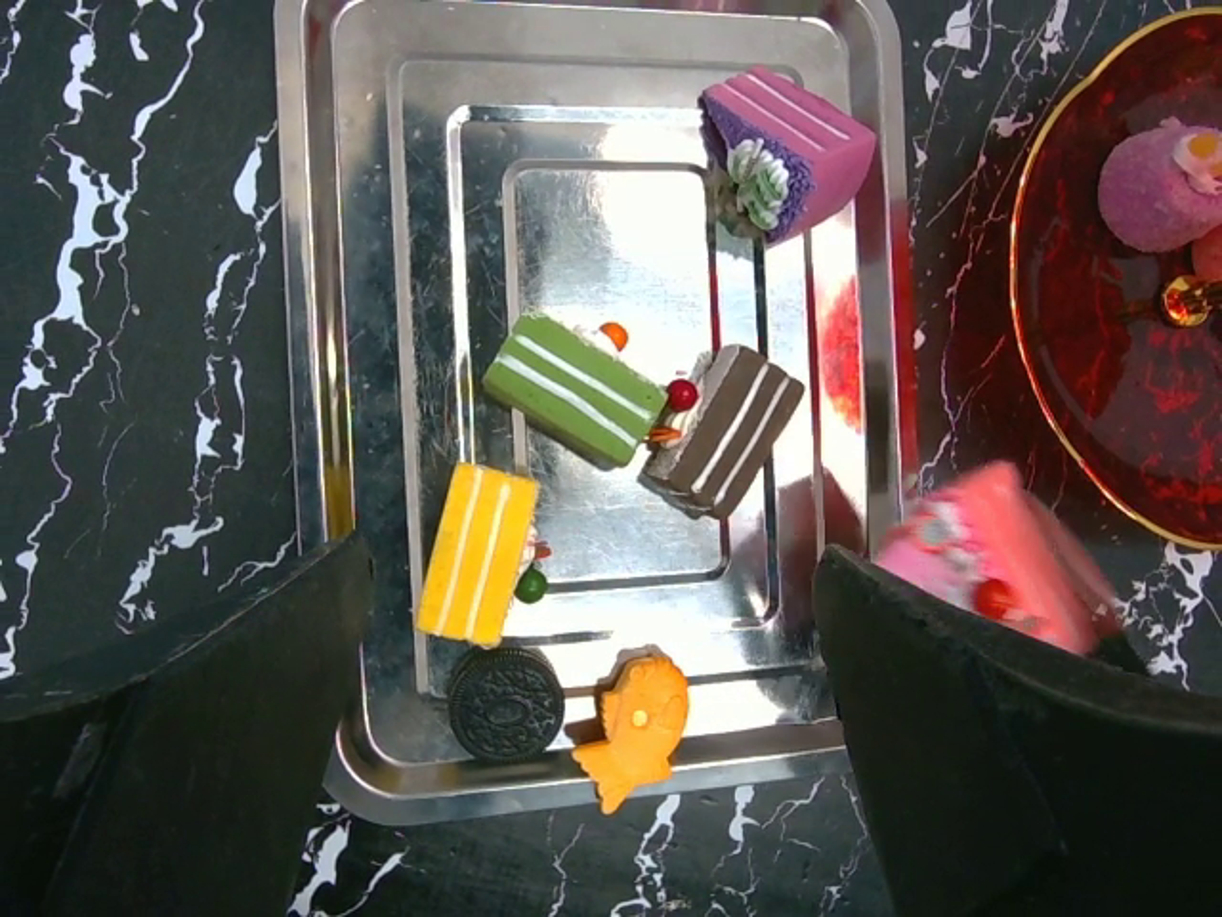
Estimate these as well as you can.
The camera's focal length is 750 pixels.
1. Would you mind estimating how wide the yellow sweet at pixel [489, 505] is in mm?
approx. 32 millimeters
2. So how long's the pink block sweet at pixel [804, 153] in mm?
approx. 72 millimeters
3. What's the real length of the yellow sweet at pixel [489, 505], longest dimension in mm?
approx. 63 millimeters
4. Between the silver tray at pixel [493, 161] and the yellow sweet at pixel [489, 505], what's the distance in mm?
approx. 142 millimeters
